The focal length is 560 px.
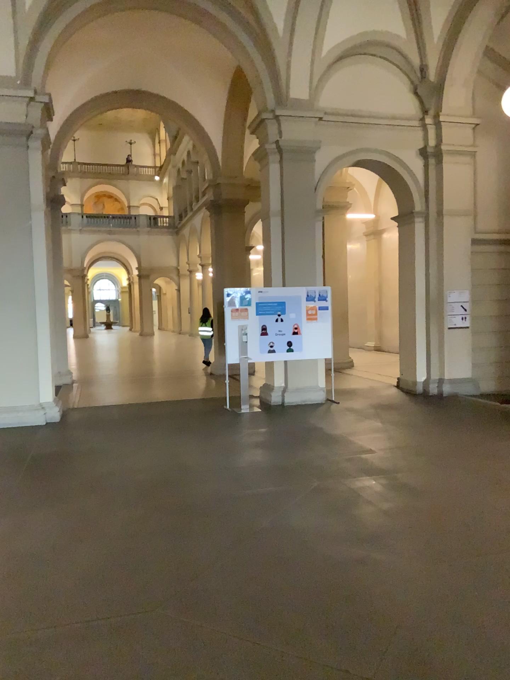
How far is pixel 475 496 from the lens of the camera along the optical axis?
4.50 metres

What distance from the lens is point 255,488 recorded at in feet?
16.0

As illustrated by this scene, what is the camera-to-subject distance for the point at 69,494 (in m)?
4.80

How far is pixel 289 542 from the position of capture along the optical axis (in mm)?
3773

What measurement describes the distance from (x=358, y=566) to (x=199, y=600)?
0.99m

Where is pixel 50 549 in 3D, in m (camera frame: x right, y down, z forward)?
(-1.34, 1.43, 3.71)

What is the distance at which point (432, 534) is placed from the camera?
3.82 meters

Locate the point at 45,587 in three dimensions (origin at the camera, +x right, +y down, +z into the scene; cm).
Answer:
(-119, 145, 322)

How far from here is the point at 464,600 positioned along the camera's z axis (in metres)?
2.97

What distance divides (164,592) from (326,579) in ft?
3.01

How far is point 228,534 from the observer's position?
3.93 meters

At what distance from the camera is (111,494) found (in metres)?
4.80

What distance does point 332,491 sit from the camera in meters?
4.75

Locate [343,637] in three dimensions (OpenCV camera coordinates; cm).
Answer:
(42, 144, 266)
